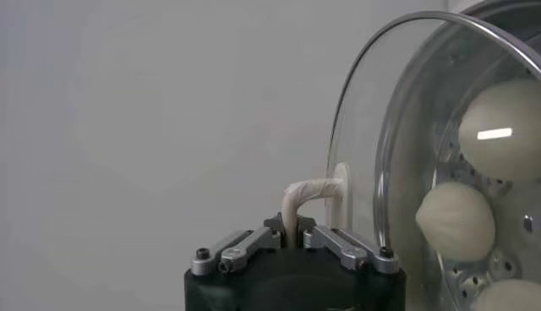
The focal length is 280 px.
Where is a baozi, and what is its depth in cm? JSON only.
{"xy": [456, 221], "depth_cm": 24.2}
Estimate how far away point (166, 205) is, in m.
0.518
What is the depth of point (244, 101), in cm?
53.4
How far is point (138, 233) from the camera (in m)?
0.512
